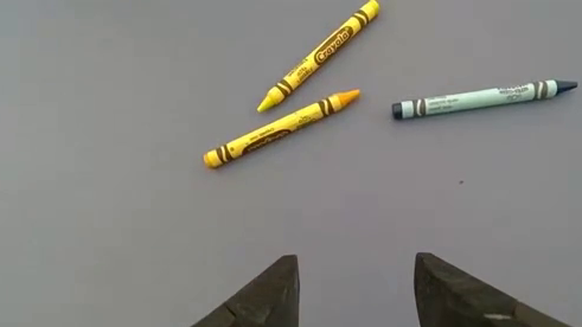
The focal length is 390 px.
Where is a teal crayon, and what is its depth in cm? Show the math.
Location: (543, 89)
Edge pixels: (392, 111), (577, 85)
Size in the image = sqrt((577 - 392)^2 + (111 - 85)^2) = 187 px
Physical size ≈ 9.3 cm
Distance = focal length * physical size / size in the image = 390 * 9.3 / 187 = 19.4 cm
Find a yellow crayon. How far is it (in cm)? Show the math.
Location: (309, 114)
Edge pixels: (205, 163), (359, 91)
Size in the image = sqrt((359 - 205)^2 + (163 - 91)^2) = 170 px
Physical size ≈ 9.1 cm
Distance = focal length * physical size / size in the image = 390 * 9.1 / 170 = 20.9 cm
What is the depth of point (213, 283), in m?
0.194
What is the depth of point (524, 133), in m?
0.193
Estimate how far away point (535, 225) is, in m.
0.180
